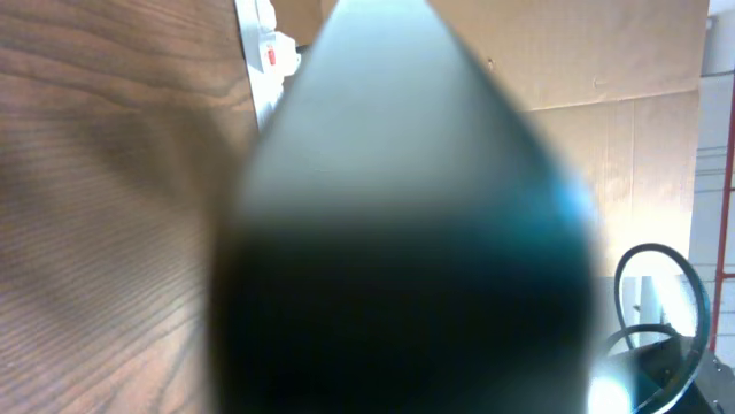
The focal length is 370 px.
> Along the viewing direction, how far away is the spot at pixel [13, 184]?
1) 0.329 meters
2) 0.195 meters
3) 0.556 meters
2
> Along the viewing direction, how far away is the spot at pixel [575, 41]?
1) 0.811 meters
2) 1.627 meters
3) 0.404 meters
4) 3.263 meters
1
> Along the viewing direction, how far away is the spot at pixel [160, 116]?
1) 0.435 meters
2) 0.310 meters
2
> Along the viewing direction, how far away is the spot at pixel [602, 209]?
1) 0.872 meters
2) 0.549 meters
1
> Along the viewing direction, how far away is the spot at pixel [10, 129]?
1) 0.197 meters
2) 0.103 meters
1
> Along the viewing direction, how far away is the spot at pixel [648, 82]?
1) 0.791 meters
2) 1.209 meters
1
